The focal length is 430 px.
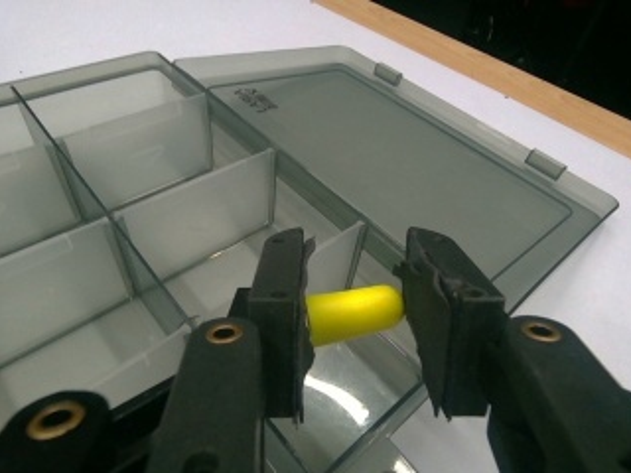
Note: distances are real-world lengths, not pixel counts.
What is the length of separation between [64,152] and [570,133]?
0.930ft

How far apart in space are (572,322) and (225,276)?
14.3 cm

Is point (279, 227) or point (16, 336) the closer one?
point (16, 336)

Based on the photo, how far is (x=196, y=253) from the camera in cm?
17.1

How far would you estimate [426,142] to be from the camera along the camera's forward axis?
245mm

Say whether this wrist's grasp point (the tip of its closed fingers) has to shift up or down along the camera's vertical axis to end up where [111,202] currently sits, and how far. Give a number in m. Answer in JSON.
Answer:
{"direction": "up", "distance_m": 0.022}

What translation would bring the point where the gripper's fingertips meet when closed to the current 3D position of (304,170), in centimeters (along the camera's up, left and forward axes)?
(3.1, 1.4, 4.4)

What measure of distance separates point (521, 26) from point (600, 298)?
1.855m

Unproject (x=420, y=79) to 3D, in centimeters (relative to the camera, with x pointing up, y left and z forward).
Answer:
(11.2, -7.5, 30.5)

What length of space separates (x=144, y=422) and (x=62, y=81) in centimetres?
18.0

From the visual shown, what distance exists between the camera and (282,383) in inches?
2.89

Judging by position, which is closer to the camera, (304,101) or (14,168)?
(14,168)

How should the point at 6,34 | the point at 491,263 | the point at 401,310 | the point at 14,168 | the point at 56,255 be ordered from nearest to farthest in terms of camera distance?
the point at 401,310 → the point at 56,255 → the point at 14,168 → the point at 491,263 → the point at 6,34

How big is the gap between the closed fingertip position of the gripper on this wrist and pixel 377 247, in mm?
30

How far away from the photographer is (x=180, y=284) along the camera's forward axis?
0.167m

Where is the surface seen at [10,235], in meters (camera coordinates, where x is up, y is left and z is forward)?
(0.000, 0.118, 0.166)

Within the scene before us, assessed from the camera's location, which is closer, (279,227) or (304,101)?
(279,227)

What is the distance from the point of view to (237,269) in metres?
0.176

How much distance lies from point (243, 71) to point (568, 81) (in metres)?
1.462

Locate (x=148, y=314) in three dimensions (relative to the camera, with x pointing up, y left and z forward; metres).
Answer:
(-0.028, 0.061, 0.157)

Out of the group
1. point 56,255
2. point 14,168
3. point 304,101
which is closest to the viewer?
point 56,255

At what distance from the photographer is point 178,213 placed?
150mm

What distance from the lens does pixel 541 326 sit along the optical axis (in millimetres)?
68

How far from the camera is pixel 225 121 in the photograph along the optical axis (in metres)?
0.184

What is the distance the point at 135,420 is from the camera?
61mm

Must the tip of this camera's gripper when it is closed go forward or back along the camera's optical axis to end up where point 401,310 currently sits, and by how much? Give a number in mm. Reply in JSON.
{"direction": "back", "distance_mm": 18}

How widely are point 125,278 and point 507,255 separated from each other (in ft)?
0.518
